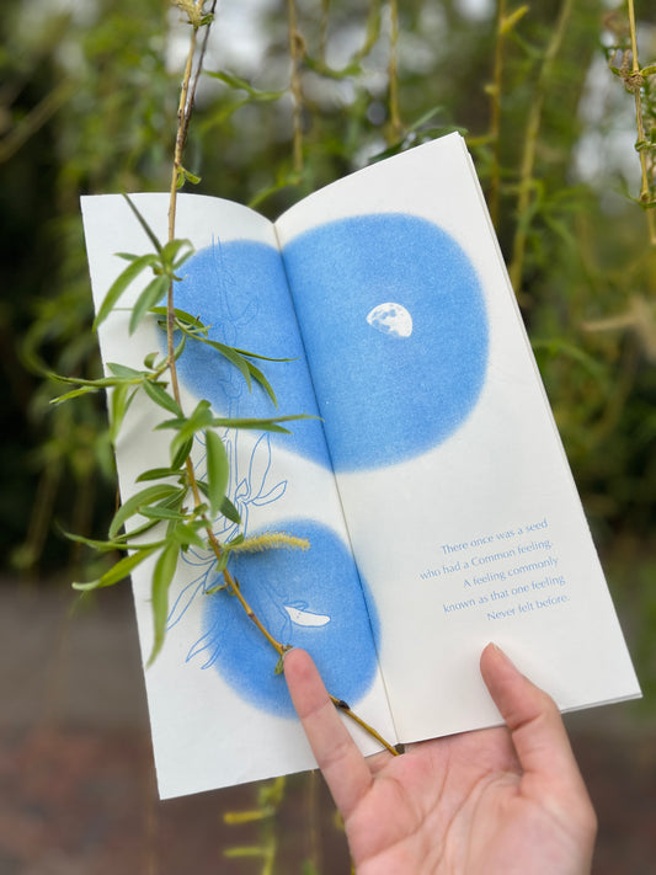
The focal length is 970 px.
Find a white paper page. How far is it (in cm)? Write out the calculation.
Location: (448, 444)
Edge pixels: (369, 169), (497, 720)
Size in the image = sqrt((497 - 369)^2 + (720 - 169)^2) = 566 px
Physical size ≈ 22.4 cm
Distance from the camera = focal length * physical size / size in the image = 970 * 22.4 / 566 = 38.4 cm
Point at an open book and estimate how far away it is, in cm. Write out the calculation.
Location: (363, 474)
Edge pixels: (324, 188), (398, 740)
Size in the image = sqrt((398 - 324)^2 + (740 - 188)^2) = 557 px
Physical size ≈ 21.9 cm
Distance from the camera = focal length * physical size / size in the image = 970 * 21.9 / 557 = 38.1 cm
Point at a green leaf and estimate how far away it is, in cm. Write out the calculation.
Location: (161, 595)
Edge pixels: (150, 665), (169, 544)
Size in the image = sqrt((169 - 150)^2 + (665 - 544)^2) = 122 px
Physical size ≈ 3.8 cm
Distance from the camera = focal length * physical size / size in the image = 970 * 3.8 / 122 = 30.2 cm
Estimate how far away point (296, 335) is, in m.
0.405
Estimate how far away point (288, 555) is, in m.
0.380
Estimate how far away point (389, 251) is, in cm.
39.0
